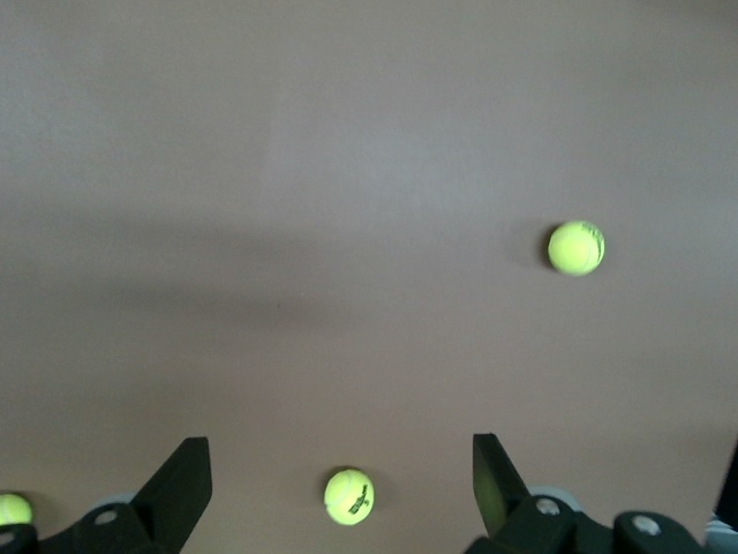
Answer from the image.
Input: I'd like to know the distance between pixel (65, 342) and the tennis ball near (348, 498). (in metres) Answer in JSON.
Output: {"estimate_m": 0.428}
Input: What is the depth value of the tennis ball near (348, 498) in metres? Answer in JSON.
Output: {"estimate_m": 0.591}
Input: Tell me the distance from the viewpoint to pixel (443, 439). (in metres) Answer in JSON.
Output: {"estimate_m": 0.649}
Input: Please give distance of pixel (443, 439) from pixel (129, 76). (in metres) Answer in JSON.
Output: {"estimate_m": 0.630}
